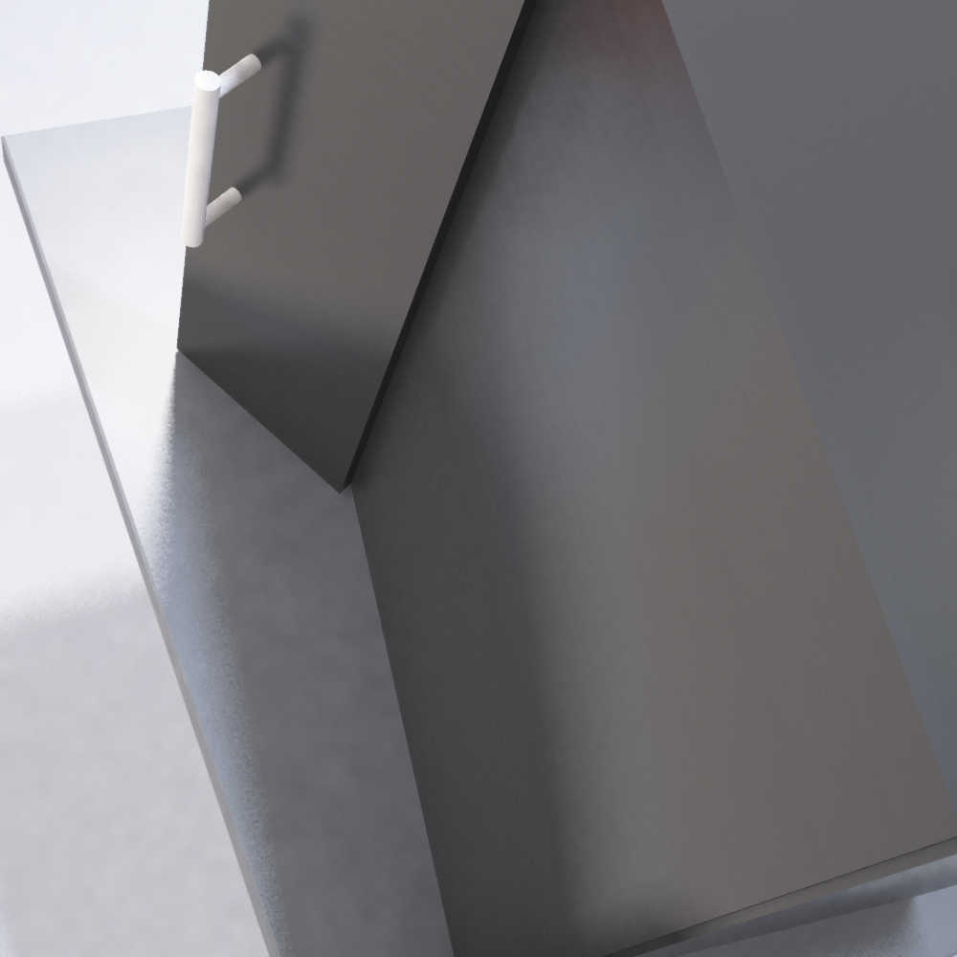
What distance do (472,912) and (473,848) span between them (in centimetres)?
4.0

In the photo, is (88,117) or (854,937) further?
(88,117)

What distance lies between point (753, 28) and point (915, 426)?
13.3cm

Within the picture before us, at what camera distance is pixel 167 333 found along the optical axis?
0.869 metres

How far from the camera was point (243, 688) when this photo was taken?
786mm

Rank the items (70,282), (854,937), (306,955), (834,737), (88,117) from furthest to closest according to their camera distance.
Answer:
(88,117) → (70,282) → (854,937) → (306,955) → (834,737)

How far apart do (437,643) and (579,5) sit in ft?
1.167

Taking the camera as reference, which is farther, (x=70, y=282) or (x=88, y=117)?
(x=88, y=117)

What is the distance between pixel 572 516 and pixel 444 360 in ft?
0.507

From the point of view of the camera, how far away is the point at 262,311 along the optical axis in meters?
0.754

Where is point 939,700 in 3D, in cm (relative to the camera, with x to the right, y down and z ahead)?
(10.9, 5.3, 32.5)

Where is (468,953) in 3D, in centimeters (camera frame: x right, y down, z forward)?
(-0.5, 25.1, 72.3)

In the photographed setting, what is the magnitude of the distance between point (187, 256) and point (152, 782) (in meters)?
0.873

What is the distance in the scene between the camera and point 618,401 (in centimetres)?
46.2

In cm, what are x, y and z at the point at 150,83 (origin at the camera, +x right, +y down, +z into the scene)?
(-44.9, -54.1, 187.6)

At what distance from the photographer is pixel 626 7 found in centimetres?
42.2

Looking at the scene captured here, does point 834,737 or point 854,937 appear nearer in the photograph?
point 834,737

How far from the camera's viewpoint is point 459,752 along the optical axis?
69.4 cm

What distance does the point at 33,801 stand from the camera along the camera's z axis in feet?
4.765

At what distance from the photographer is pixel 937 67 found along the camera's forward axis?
0.418 meters

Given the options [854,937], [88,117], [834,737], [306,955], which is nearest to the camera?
[834,737]

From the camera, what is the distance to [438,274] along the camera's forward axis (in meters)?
0.634
